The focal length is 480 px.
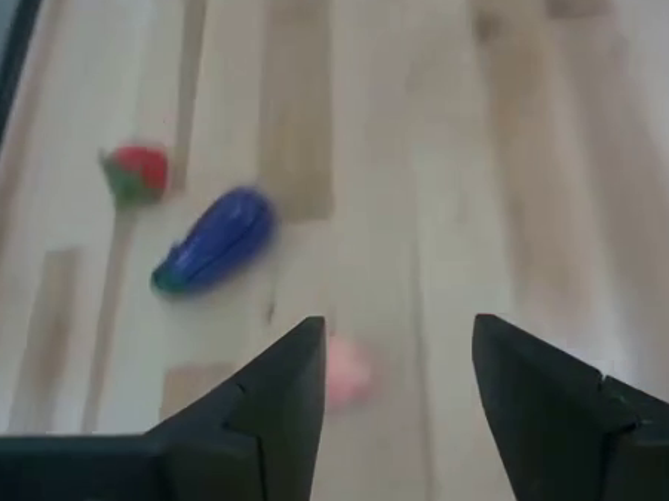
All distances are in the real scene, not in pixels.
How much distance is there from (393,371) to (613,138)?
16.8 centimetres

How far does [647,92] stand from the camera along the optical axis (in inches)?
9.95

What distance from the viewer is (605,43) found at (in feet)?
0.881

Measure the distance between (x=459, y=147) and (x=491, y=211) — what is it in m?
0.042

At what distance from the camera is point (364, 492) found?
214 millimetres

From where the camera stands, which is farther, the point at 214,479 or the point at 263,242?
the point at 263,242

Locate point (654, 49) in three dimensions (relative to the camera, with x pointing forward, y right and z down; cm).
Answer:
(26.1, 18.0, -11.3)

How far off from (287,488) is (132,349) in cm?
21.7

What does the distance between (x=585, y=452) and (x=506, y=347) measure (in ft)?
0.083

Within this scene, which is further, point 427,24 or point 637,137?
point 427,24

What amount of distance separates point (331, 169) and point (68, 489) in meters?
0.249

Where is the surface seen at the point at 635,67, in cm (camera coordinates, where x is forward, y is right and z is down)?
(26.0, 16.8, -10.2)

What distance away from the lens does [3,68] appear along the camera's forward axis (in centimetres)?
36.5

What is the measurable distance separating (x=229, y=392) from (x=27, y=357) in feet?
0.853

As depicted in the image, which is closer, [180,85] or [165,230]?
[165,230]

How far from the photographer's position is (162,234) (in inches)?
11.24

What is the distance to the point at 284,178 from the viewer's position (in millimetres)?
282

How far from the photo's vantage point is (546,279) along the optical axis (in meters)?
0.230

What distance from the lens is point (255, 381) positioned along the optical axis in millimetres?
74

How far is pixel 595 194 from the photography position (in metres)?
0.240

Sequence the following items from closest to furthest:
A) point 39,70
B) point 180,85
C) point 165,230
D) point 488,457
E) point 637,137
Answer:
1. point 488,457
2. point 637,137
3. point 165,230
4. point 180,85
5. point 39,70

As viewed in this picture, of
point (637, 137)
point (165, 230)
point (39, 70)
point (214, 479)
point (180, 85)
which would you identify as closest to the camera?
point (214, 479)

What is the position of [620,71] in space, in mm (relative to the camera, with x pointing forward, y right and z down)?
(261, 160, -100)
